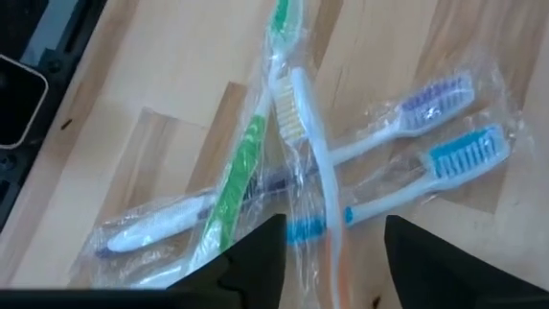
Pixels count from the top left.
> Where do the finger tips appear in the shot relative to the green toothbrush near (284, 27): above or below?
In the shot, the finger tips are below the green toothbrush near (284, 27).
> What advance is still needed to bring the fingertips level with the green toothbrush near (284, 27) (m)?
0.076m forward.
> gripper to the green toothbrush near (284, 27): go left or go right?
Going by the photo, left.
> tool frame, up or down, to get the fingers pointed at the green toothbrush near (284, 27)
It's up.
